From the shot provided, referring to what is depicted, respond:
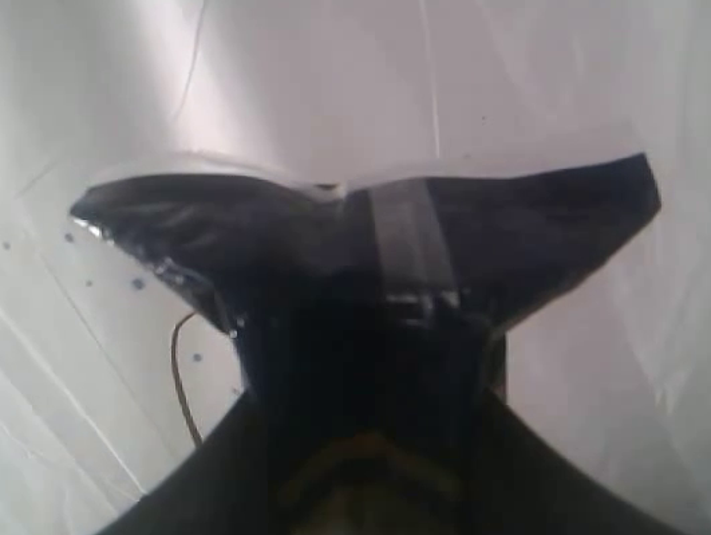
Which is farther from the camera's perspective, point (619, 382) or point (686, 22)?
point (619, 382)

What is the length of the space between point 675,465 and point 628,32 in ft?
1.00

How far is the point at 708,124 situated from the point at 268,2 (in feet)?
0.87

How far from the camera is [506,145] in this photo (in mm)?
406

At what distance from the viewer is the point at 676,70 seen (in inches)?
14.31

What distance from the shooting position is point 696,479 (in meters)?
0.48

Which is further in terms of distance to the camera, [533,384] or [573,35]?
[533,384]

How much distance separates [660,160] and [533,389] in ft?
0.61

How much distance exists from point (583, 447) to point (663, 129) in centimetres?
24.0

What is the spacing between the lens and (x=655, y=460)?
1.590 feet

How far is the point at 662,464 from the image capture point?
0.48m

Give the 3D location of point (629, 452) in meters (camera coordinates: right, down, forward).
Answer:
(0.198, 0.133, 0.487)

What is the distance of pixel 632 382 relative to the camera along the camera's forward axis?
462mm

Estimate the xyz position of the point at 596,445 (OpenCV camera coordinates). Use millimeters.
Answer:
(175, 129, 491)

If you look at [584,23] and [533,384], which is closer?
[584,23]

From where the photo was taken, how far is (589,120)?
388 millimetres

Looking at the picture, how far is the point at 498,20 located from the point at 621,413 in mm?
284

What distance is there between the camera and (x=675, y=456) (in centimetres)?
48.0

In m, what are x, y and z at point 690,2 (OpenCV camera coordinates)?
(0.177, -0.140, 0.347)

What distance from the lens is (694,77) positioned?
36.3cm

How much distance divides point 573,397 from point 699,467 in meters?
0.10
